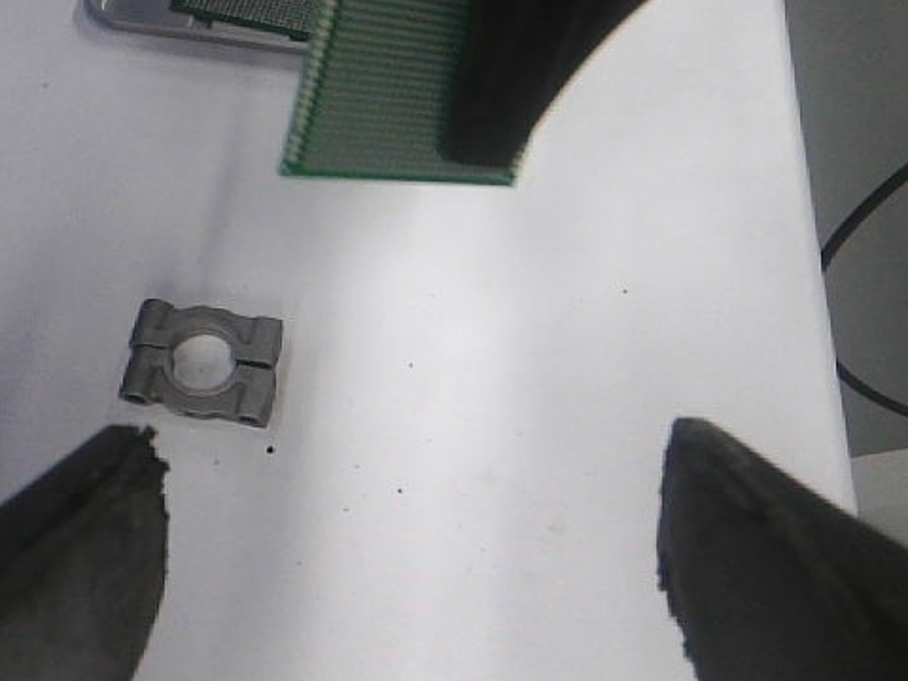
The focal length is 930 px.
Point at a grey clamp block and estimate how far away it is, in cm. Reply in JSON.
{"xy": [163, 326], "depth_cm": 34.0}
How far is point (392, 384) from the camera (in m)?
0.348
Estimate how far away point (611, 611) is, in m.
0.315
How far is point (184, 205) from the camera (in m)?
0.379
